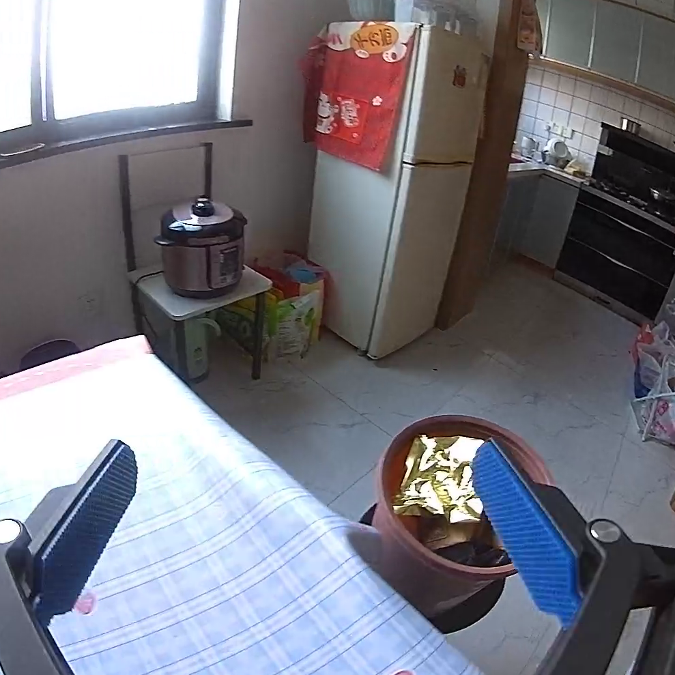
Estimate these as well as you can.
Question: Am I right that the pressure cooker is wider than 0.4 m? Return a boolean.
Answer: False

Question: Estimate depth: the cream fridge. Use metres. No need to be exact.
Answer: 1.5 m

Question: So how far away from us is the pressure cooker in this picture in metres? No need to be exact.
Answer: 1.2 m

